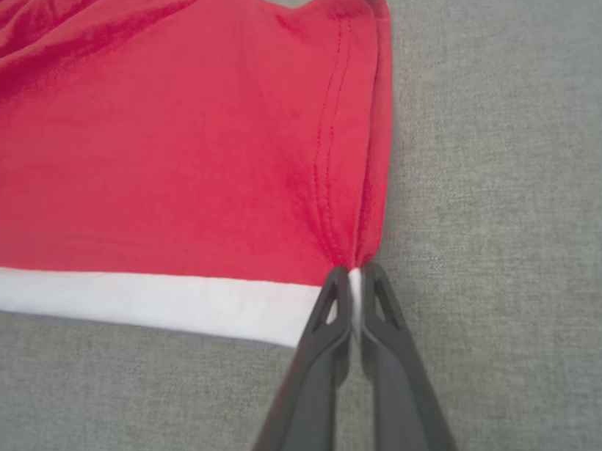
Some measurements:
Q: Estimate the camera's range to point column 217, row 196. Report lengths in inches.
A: Its depth is about 6.1 in.
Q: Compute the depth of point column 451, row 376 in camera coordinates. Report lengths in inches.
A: Roughly 4.0 in.
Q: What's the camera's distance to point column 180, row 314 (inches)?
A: 5.6 in.
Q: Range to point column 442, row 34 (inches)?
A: It's roughly 5.7 in from the lens.
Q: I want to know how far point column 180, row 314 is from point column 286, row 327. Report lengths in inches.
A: Best guess: 1.8 in.
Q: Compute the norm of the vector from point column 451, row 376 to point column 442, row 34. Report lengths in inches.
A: Around 5.2 in, point to point.
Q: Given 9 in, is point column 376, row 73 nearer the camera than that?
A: Yes
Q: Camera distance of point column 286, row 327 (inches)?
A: Close to 4.8 in.
